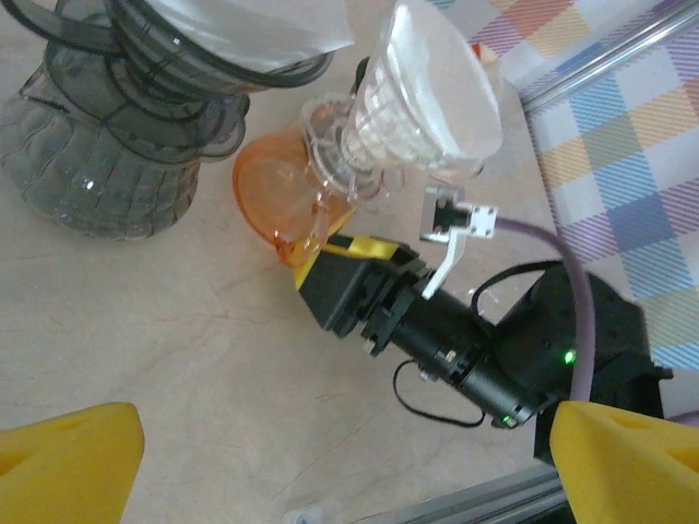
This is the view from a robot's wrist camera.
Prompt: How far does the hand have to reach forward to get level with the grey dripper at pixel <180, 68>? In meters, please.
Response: approximately 0.105m

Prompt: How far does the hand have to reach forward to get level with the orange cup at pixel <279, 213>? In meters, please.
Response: approximately 0.249m

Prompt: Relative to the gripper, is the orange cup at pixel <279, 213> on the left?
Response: yep

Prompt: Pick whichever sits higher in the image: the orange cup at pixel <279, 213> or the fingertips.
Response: the orange cup at pixel <279, 213>

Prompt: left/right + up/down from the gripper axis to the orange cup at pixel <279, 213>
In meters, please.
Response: left: 0.050m / down: 0.039m

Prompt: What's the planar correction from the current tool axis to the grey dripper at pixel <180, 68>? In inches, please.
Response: left: 2.4in / up: 2.7in

